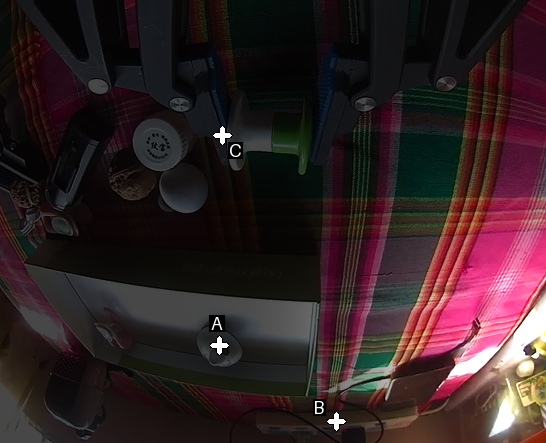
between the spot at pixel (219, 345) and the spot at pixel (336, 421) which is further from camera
the spot at pixel (336, 421)
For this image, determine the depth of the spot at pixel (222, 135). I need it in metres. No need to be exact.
0.10 metres
